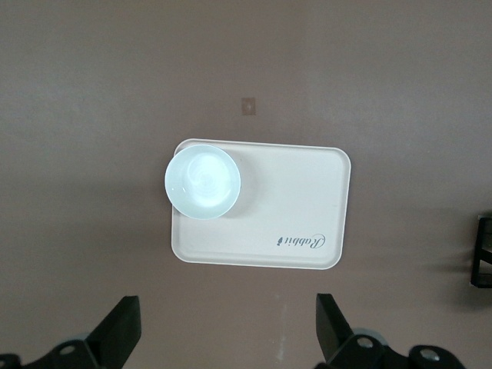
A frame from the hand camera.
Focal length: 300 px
Distance from the claw tips to the tray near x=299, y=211 is estimated at 38.2cm.
In the plane normal to the approach direction, the tool must move to align with the bowl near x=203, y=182 by 6.7cm to the left and 4.1cm up.
Counting only the direction the gripper points, the bowl is ahead of the jaw tips by 34.8cm.
